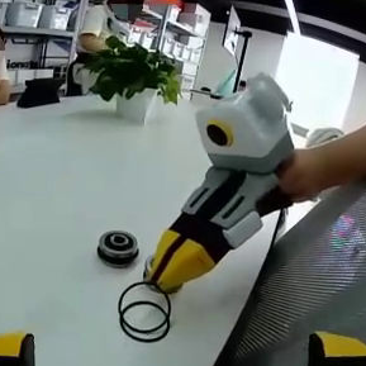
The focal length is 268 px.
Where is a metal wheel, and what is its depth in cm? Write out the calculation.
Location: (119, 247)
Edge pixels: (98, 249), (138, 249)
Size in the image = 138 − 98 = 40 px
Real size ≈ 4.2 cm
Depth = focal length × real size / size in the image = 268 × 4.2 / 40 = 28.1 cm
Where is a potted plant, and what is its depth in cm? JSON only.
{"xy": [131, 68], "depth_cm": 80.0}
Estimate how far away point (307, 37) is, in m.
4.391
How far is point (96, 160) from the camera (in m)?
0.514
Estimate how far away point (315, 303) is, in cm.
20.9
